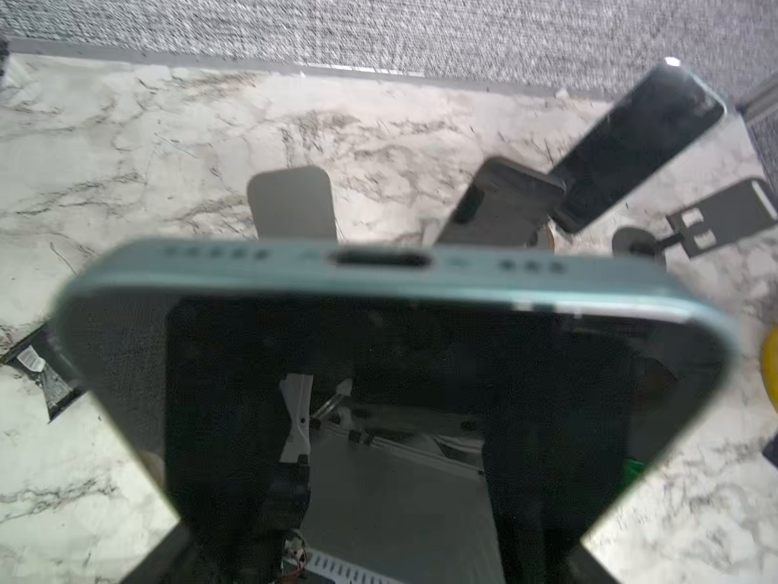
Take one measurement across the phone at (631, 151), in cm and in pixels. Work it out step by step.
Actual size: about 6.8 cm
Edge pixels: (604, 117), (650, 175)
Apparent size = sqrt((650 - 604)^2 + (175 - 117)^2) = 74 px
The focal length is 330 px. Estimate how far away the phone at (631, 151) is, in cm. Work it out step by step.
Depth = focal length * actual size / apparent size = 330 * 6.8 / 74 = 30.3 cm
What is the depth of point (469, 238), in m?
0.313
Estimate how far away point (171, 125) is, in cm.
40.7
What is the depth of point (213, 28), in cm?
43.9
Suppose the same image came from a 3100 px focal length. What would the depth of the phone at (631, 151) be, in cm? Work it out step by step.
Depth = focal length * actual size / apparent size = 3100 * 6.8 / 74 = 284.9 cm
